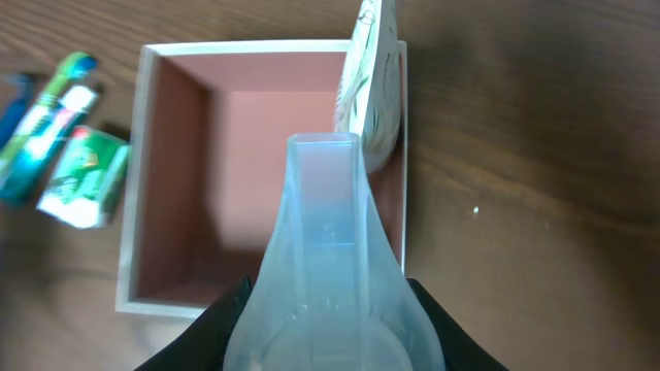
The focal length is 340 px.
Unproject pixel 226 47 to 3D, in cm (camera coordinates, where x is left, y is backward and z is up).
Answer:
(7.4, -24.6, 10.1)

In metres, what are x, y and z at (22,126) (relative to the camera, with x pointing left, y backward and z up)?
(0.314, -0.342, 0.060)

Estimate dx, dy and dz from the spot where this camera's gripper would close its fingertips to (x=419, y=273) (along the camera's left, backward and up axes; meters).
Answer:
(-0.082, -0.203, -0.045)

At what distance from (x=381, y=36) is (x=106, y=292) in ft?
1.125

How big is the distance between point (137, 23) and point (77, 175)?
0.563ft

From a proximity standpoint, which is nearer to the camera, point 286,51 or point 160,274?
point 286,51

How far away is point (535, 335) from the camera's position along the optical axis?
282 millimetres

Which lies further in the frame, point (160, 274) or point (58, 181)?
point (58, 181)

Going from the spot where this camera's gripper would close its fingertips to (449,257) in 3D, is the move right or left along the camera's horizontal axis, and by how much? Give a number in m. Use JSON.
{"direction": "right", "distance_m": 0.109}

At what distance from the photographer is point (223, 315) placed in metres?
0.076

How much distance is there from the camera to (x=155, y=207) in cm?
26.5

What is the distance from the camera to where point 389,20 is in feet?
0.494

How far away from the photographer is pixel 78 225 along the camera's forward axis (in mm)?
305

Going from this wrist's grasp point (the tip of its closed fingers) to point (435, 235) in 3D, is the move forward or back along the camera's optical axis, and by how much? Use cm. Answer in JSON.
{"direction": "forward", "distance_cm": 20.5}

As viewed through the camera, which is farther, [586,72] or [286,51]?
[586,72]

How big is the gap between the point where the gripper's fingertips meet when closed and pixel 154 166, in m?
0.220

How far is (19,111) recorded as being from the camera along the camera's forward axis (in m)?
0.347

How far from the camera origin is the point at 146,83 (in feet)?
0.802

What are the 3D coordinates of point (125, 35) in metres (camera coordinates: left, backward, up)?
(0.214, -0.351, 0.158)

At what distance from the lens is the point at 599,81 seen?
29.9cm

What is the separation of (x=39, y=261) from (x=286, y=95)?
0.299 metres

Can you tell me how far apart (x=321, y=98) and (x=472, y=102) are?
141mm

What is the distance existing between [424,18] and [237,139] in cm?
21.6

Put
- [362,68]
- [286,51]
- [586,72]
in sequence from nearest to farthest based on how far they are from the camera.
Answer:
[362,68] < [286,51] < [586,72]

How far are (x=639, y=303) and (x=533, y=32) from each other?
0.830 ft

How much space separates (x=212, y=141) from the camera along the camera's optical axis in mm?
327

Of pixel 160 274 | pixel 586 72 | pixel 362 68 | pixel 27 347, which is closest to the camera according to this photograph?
pixel 362 68
